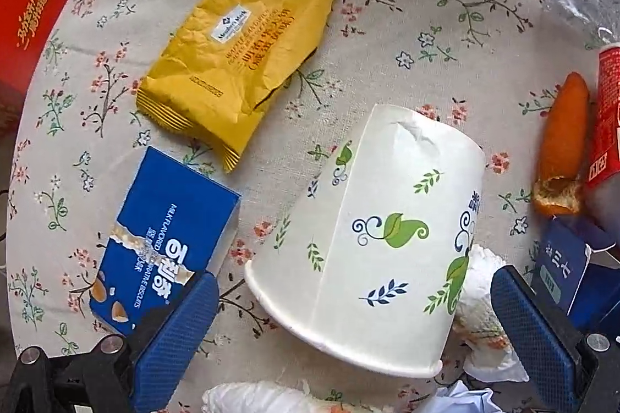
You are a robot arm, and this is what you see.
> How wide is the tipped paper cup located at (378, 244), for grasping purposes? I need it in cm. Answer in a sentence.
I'd say 6.4 cm.
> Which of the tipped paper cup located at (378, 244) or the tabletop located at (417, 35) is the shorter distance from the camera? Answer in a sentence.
The tipped paper cup is nearer the lens.
